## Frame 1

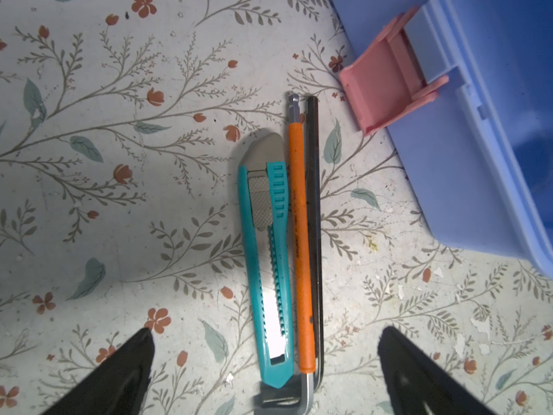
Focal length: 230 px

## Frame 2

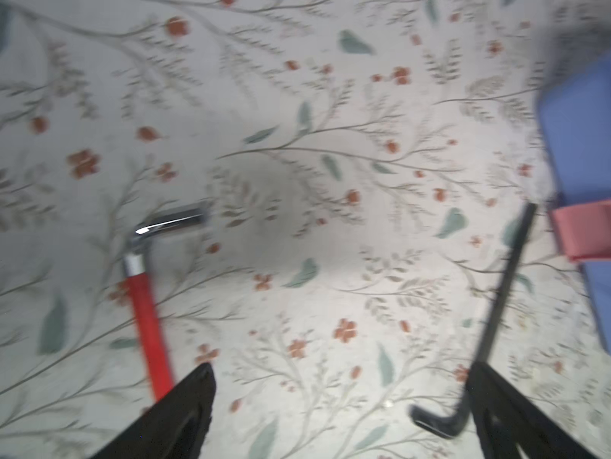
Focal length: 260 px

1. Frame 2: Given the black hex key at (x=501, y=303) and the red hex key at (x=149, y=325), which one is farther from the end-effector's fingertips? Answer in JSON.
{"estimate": "black hex key"}
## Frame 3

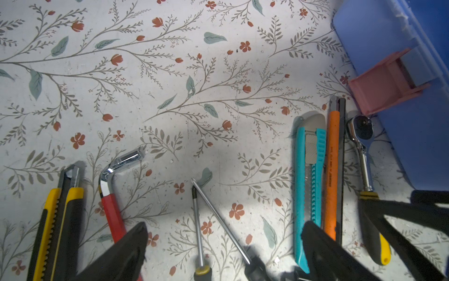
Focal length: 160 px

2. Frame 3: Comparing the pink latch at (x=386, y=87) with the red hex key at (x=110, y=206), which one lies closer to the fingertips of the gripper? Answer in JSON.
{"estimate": "red hex key"}
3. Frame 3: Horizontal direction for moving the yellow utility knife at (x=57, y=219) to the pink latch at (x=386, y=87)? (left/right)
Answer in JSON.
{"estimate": "right"}
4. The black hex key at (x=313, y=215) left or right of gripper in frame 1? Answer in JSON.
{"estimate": "right"}
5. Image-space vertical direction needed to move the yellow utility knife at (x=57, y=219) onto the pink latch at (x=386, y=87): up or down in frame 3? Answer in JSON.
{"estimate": "up"}
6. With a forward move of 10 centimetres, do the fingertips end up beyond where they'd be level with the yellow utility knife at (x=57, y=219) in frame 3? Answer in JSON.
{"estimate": true}
